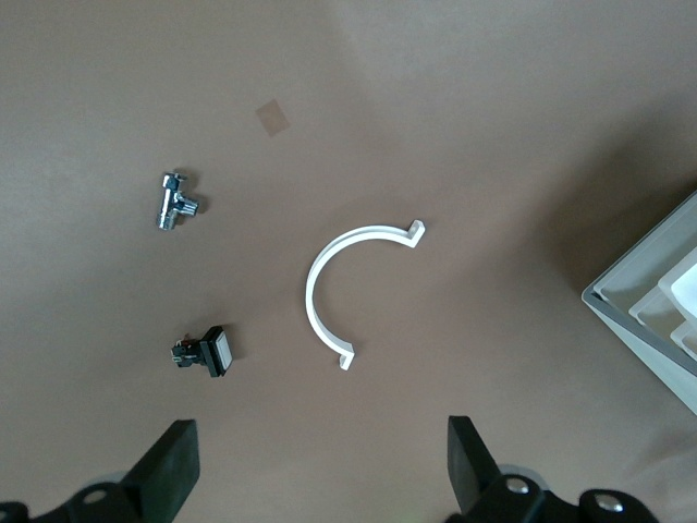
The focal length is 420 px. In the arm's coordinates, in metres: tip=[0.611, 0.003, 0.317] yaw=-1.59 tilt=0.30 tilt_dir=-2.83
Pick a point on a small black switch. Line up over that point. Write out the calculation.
Small black switch: pixel (208, 352)
Going straight down, the gripper lands at: (312, 217)
Gap right in the image ≈ -0.124 m
Gap up in the image ≈ -0.139 m
Image right, in the arm's axes = (cos(yaw), sin(yaw)) = (cos(-1.59), sin(-1.59)) = (-0.019, -1.000)
Image up, in the arm's axes = (-sin(yaw), cos(yaw)) = (1.000, -0.019)
Move = gap right * image right + gap up * image up = -0.124 * (-0.019, -1.000) + (-0.139) * (1.000, -0.019) = (-0.137, 0.127) m
Target = tip + move = (0.611, 0.003) + (-0.137, 0.127) = (0.474, 0.130) m
Length of the move = sqrt((-0.137)^2 + 0.127^2) = 0.187 m
Lined up before moving (within 0.02 m)? 0.187 >= 0.02, so no
